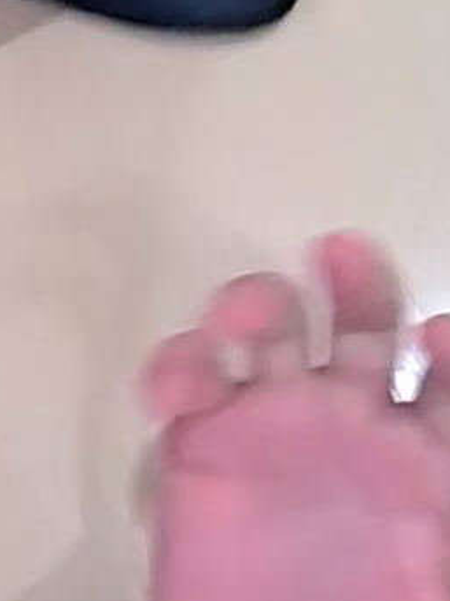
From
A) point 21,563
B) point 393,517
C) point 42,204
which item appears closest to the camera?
point 393,517

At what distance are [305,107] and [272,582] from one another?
221mm

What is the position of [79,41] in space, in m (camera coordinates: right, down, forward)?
(-0.067, -0.119, 0.447)

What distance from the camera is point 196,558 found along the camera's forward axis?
0.30 metres

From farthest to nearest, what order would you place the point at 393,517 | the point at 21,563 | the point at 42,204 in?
the point at 42,204
the point at 21,563
the point at 393,517

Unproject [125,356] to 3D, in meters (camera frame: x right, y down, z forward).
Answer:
(-0.041, 0.023, 0.424)

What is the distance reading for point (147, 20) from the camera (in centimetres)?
44.5

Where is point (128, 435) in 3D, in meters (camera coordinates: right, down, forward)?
(-0.039, 0.054, 0.417)

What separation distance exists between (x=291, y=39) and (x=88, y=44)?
3.67 inches

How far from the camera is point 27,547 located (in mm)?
402

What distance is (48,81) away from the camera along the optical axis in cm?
44.6

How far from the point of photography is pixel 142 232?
0.43m

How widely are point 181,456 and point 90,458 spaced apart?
0.12m

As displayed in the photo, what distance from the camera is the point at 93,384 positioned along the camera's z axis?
421mm

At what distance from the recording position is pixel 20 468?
16.22 inches

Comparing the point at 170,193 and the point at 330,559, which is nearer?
the point at 330,559

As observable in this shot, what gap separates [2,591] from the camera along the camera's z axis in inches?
15.53

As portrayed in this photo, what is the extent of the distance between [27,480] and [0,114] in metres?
0.16

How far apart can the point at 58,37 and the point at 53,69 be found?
0.01m

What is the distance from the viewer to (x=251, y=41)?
43.9cm

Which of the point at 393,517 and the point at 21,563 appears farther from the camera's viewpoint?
the point at 21,563

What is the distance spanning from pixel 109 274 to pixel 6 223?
0.05 m

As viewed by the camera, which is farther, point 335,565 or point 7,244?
point 7,244
